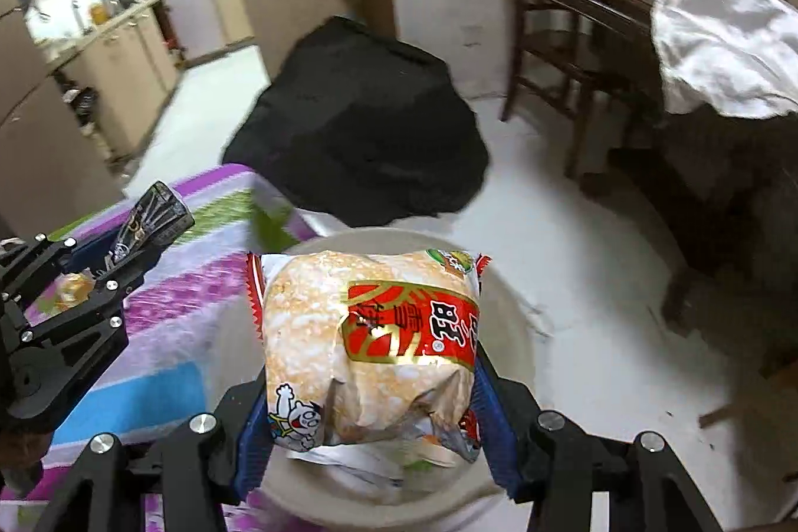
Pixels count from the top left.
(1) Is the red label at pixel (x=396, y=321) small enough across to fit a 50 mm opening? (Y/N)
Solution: Y.
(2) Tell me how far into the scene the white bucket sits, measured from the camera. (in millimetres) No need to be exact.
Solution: 174 mm.
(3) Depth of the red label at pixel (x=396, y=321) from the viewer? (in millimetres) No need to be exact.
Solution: 91 mm.
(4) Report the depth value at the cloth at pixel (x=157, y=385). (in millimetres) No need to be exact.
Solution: 301 mm.
